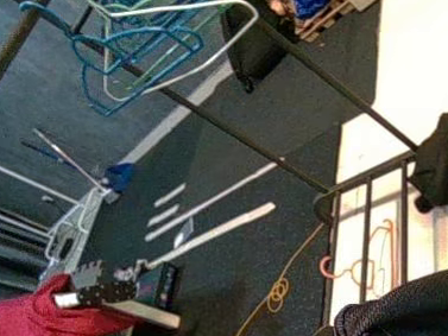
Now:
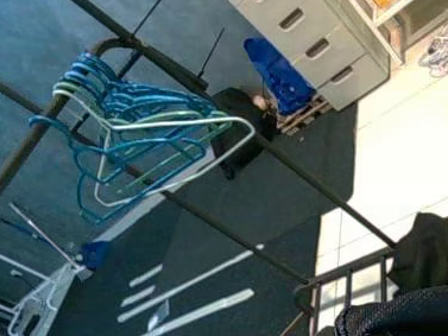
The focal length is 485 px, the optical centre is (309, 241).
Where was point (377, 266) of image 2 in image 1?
[398, 171]
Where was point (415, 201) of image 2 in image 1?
[440, 103]
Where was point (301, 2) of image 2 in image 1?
out of view
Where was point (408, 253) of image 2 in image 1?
[430, 156]
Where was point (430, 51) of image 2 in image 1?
out of view
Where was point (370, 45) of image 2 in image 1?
out of view
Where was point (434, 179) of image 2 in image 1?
out of view
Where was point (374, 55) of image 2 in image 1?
out of view
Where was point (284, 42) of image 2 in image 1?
out of view
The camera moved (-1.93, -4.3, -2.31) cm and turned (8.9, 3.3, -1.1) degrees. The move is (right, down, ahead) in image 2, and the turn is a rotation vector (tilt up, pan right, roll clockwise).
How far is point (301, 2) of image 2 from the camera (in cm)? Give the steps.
Same point in image 1: out of view, so can't triangulate
Depth ≈ 160.8 cm
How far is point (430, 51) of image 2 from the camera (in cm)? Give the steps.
Same point in image 1: out of view, so can't triangulate
Depth ≈ 170.8 cm
